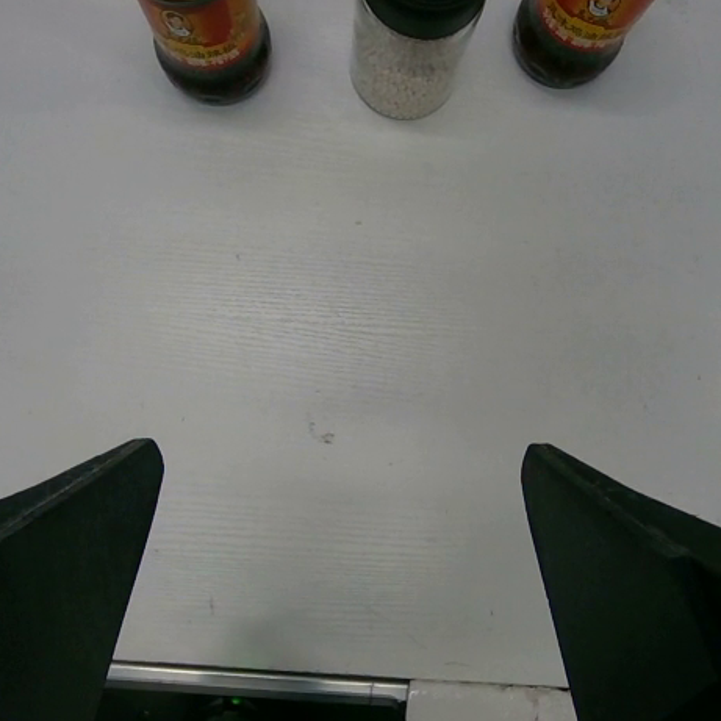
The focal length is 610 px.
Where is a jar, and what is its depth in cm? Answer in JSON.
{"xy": [410, 41], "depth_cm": 28.8}
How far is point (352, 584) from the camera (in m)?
0.356
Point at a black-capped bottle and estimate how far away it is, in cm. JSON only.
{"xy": [566, 38], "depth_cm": 33.1}
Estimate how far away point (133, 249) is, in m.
0.356
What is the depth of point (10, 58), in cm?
35.6
